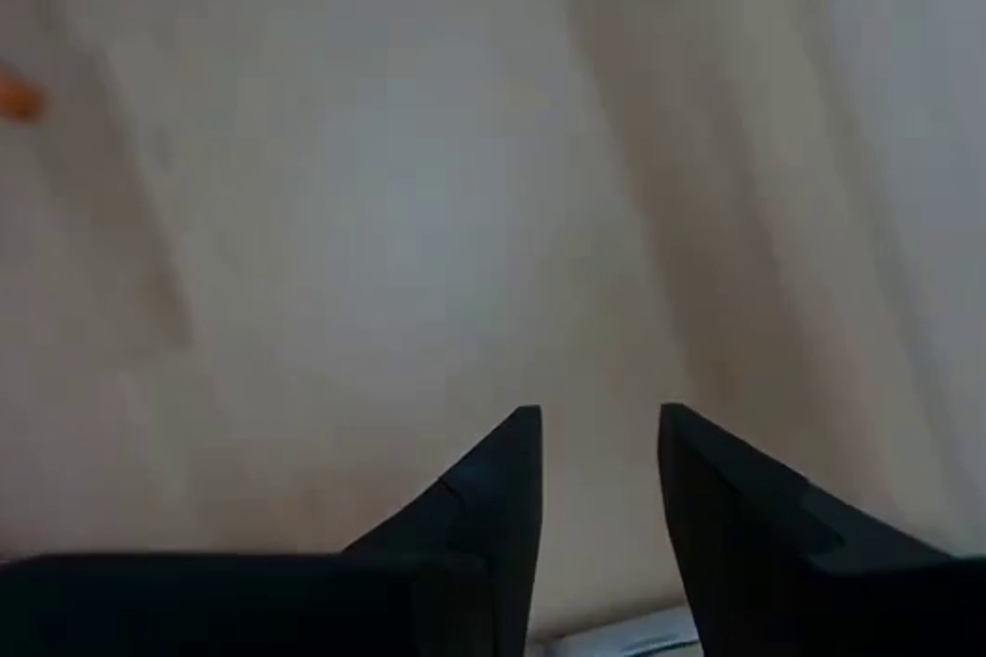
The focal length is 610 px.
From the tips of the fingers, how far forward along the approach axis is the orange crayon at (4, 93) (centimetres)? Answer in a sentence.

Measured along the approach axis, the fingertips are short of the orange crayon at (4, 93) by 5.7 cm.

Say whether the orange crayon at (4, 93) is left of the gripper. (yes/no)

Yes

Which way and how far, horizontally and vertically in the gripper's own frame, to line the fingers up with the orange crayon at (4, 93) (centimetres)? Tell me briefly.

The gripper should go 13.9 cm left and 5.7 cm up.

